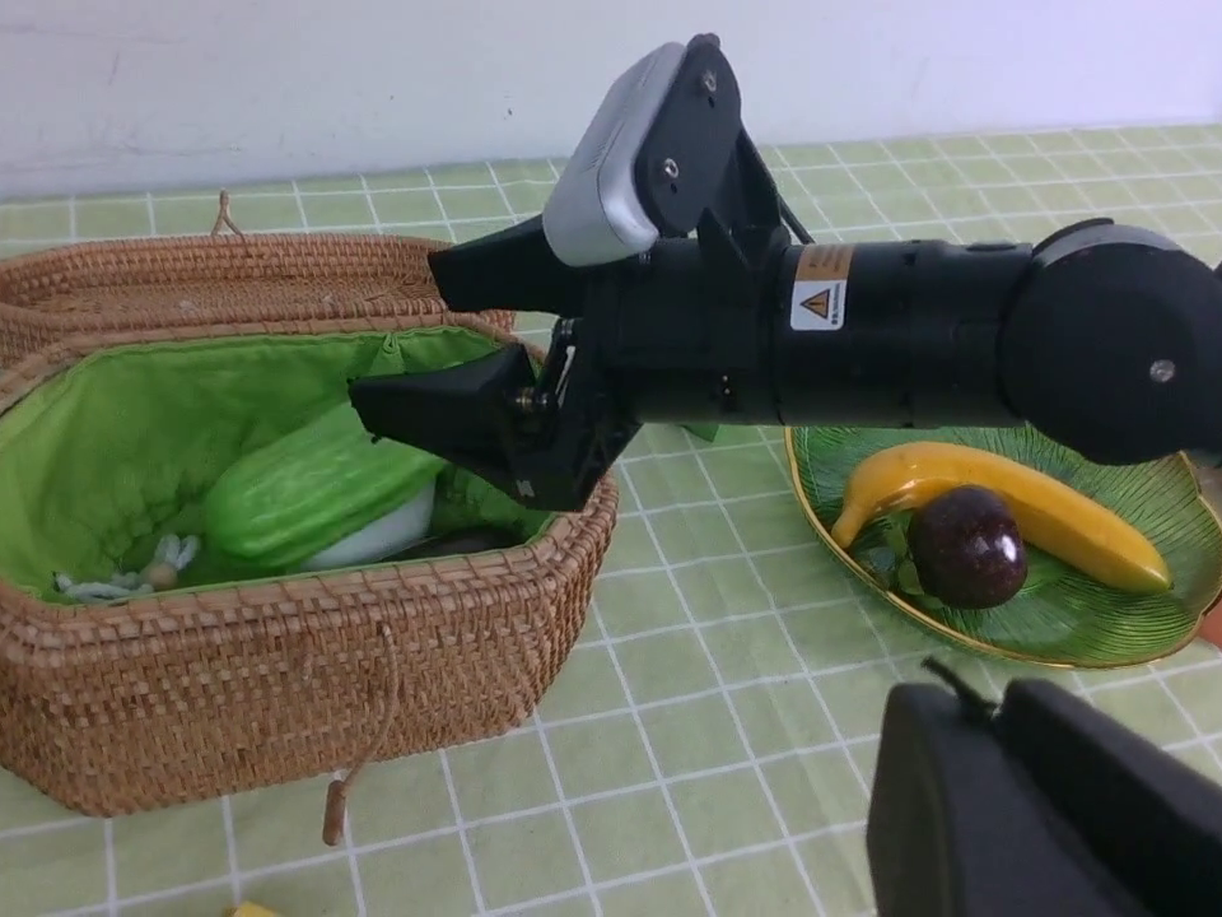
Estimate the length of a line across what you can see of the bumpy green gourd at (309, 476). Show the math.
Actual size ≈ 5.5 cm
Edges: (286, 434), (344, 537)
Size in the image = √((344 − 286)² + (537 − 434)²) = 118 px
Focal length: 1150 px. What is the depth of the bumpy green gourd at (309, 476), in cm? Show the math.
Depth = focal length × actual size ÷ size in the image = 1150 × 5.5 ÷ 118 = 53.6 cm
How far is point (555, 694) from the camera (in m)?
0.555
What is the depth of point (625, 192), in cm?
32.9
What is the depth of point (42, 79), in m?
0.696
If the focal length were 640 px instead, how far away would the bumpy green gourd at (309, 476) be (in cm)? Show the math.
Depth = focal length × actual size ÷ size in the image = 640 × 5.5 ÷ 118 = 29.8 cm
